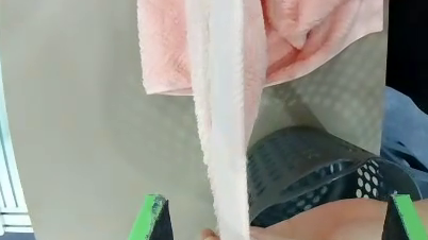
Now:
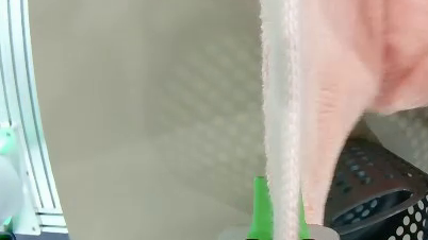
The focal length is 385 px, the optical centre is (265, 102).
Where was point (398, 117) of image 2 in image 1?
[342, 106]
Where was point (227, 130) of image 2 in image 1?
[182, 120]
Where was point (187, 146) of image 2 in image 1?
[146, 136]
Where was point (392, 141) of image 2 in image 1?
[338, 129]
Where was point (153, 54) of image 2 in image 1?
[114, 49]
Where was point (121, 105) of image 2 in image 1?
[83, 98]
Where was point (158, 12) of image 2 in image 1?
[118, 9]
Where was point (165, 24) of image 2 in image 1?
[125, 21]
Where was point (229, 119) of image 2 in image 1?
[184, 110]
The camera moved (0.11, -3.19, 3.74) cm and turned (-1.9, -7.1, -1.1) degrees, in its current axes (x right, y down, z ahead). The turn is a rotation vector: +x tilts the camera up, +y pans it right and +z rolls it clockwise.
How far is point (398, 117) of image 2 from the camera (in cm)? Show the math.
Match in image 1: (342, 106)
Lens distortion: too large to triangulate
Estimated depth ≈ 54.7 cm
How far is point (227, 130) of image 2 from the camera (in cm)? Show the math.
Match in image 1: (182, 120)
Lens distortion: small
Corrected for the turn = (182, 120) rotated by (1.9, 7.1, 1.1) degrees = (231, 106)
Shift in y = 106 - 130 = -24 px
Pixels from centre = 106 - 102 = 4 px
Depth = (focal length · move down - pixels from centre · move ahead) / shift = (385 · (-3.19) - 4 · 3.74) / (-24) = (-1228.15 - 14.96) / (-24) = -1243.11 / (-24) = 51.8 cm
